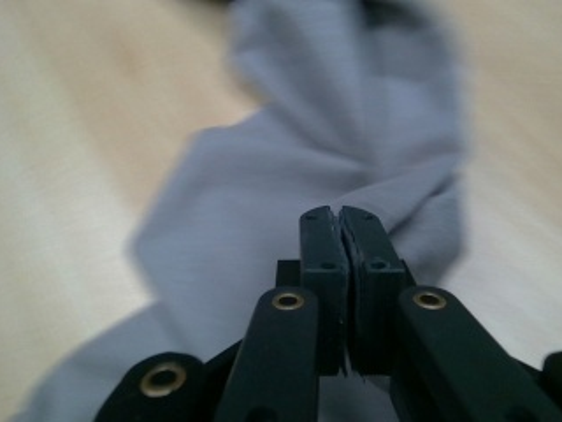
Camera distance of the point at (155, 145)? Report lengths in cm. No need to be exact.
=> Around 20cm.
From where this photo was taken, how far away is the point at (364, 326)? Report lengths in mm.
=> Around 78mm.
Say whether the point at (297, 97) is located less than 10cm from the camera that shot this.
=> No.
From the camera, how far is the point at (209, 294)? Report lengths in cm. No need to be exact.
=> Around 16cm.
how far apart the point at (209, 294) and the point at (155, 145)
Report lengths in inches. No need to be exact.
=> Around 3in.
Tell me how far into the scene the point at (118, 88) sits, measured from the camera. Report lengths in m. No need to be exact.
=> Around 0.22m.
